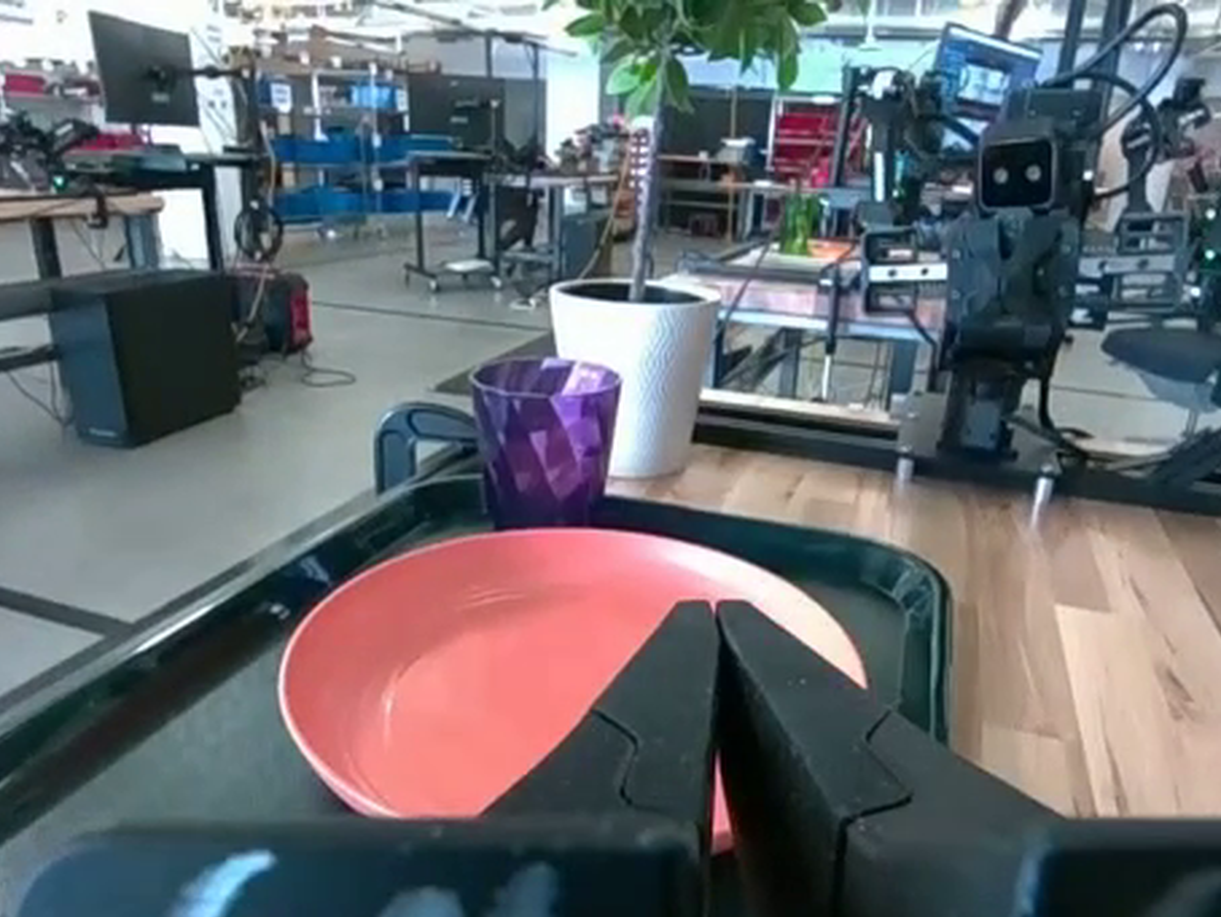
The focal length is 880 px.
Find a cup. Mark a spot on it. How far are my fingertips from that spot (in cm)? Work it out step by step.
Where the fingertips would meet: at (721, 645), depth: about 11.0 cm
Cup: at (541, 399), depth: about 49.8 cm
Ahead = object depth - fingertip depth = 49.8 - 11.0 = 38.8 cm
Right of the fingertips: about -6.6 cm
Down from the fingertips: about -7.3 cm
Total distance = sqrt(ahead^2 + right^2 + down^2) = sqrt(38.8^2 + (-6.6)^2 + (-7.3)^2) = 40.0 cm
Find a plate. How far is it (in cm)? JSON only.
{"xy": [453, 660], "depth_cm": 43.1}
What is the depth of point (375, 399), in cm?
404.4
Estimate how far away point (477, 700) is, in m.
0.40
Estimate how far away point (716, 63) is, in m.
0.58
